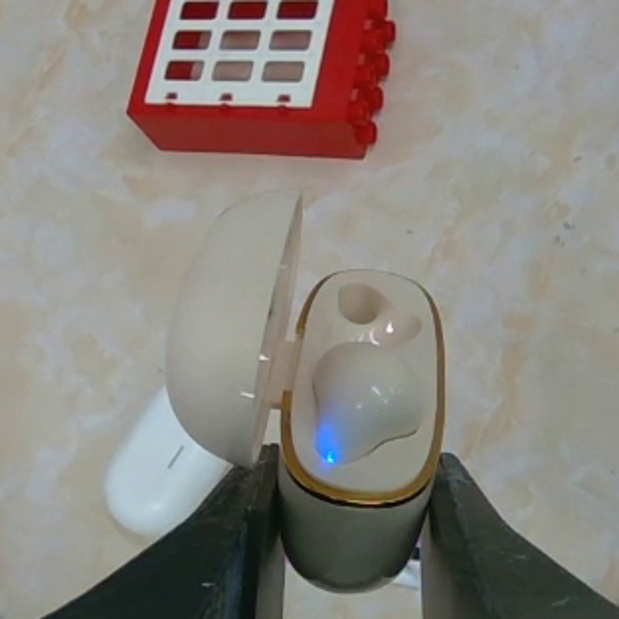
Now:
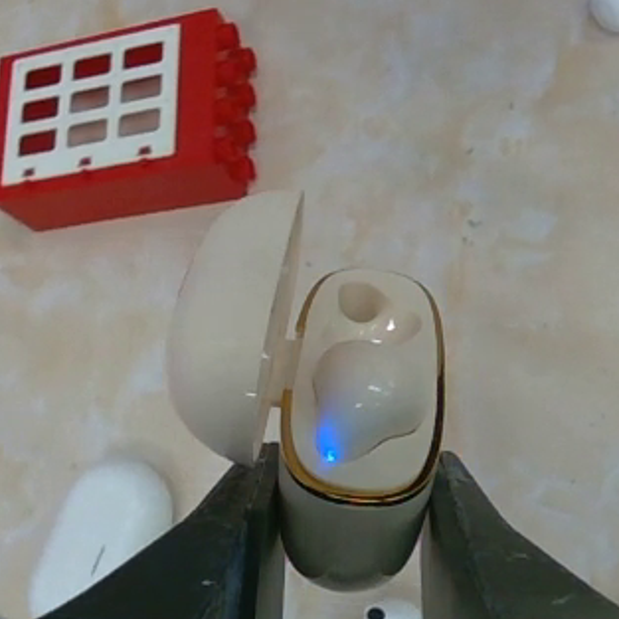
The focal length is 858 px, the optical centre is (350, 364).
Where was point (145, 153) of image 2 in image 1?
[284, 100]
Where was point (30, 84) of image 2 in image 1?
[186, 14]
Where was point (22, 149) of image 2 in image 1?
[169, 73]
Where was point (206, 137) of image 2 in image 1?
[342, 97]
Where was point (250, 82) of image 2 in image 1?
[386, 52]
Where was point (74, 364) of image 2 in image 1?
[176, 278]
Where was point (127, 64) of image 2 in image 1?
[281, 14]
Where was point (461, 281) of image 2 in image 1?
[547, 276]
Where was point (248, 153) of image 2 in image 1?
[373, 119]
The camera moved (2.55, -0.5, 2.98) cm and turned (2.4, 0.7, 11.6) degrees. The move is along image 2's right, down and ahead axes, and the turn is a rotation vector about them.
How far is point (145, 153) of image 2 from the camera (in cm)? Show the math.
Match in image 1: (284, 100)
Lens distortion: small
Without the rotation = (284, 100) rotated by (-2.4, -0.7, -11.6) degrees = (227, 158)
Shift in x = 227 − 145 = 82 px
Pixels from centre = 227 − 350 = -123 px
Depth = (focal length × move right − pixels from centre × move ahead) ÷ shift = (858 × 2.55 − (-123) × 2.98) ÷ 82 = (2187.9 − (-366.54)) ÷ 82 = 2554.44 ÷ 82 = 31.2 cm
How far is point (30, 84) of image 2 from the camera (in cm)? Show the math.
Match in image 1: (186, 14)
Lens distortion: small
Without the rotation = (186, 14) rotated by (-2.4, -0.7, -11.6) degrees = (115, 94)
Shift in x = 115 − 30 = 85 px
Pixels from centre = 115 − 350 = -235 px
Depth = (focal length × move right − pixels from centre × move ahead) ÷ shift = (858 × 2.55 − (-235) × 2.98) ÷ 85 = (2187.9 − (-700.3)) ÷ 85 = 2888.2 ÷ 85 = 34.0 cm
